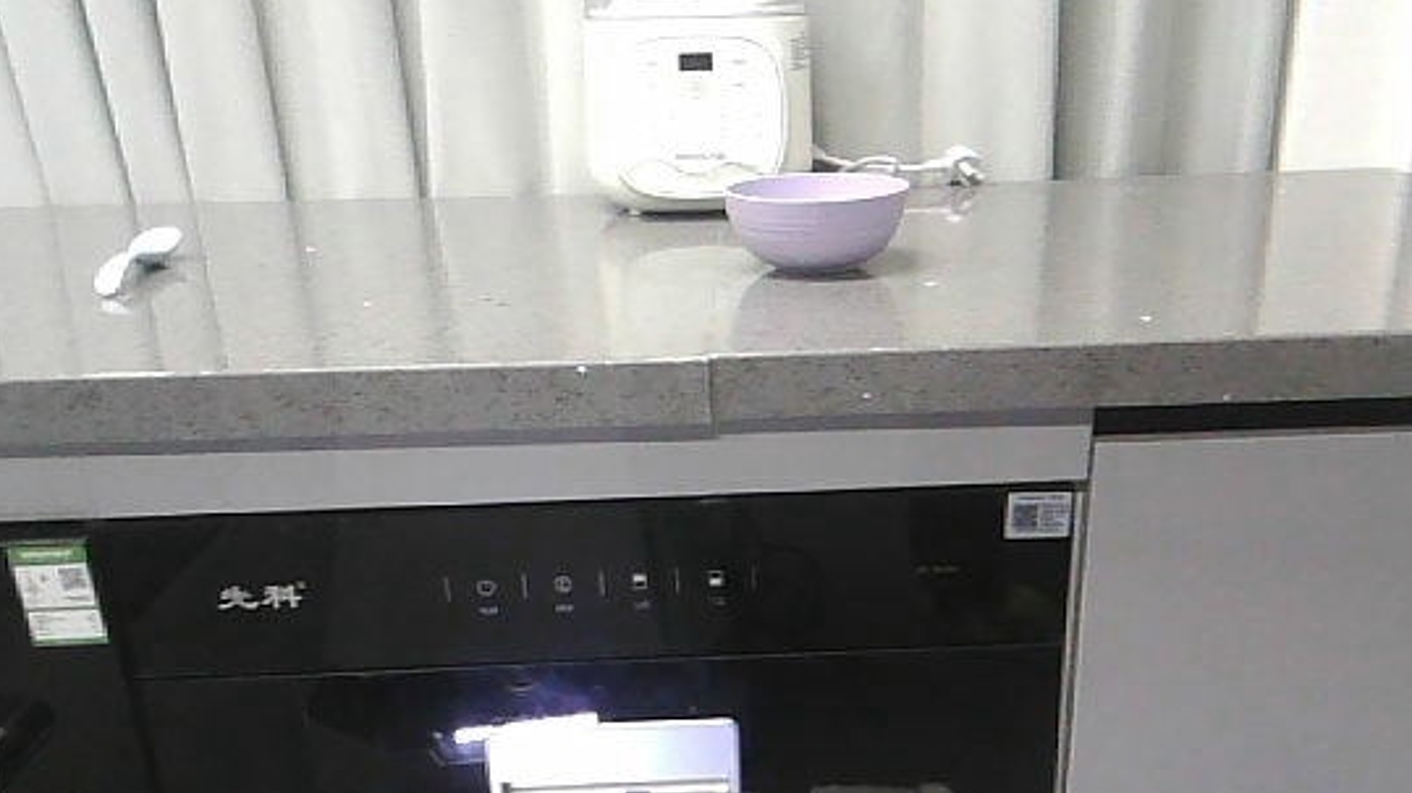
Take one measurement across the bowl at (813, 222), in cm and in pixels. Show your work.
Real size ≈ 11.5 cm
Opposite edges: (732, 222), (897, 222)
Size in the image = 897 - 732 = 165 px
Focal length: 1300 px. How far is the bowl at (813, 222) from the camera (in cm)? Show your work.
Depth = focal length * real size / size in the image = 1300 * 11.5 / 165 = 90.6 cm
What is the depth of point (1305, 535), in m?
0.805
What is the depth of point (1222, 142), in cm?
134.8
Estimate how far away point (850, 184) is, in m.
0.986
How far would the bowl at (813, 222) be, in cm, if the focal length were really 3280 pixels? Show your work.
Depth = focal length * real size / size in the image = 3280 * 11.5 / 165 = 228.6 cm
